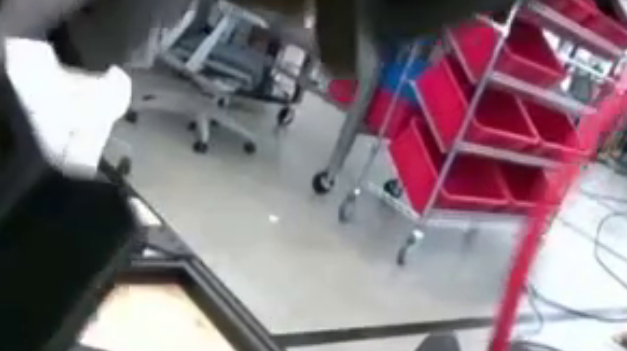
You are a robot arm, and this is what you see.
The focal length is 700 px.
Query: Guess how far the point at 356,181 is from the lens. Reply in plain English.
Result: The distance between the lens and the point at 356,181 is 3.6 meters.
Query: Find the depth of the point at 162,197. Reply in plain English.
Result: The camera is separated from the point at 162,197 by 2.9 meters.
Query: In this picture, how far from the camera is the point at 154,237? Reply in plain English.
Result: The point at 154,237 lies at roughly 0.7 meters from the camera.
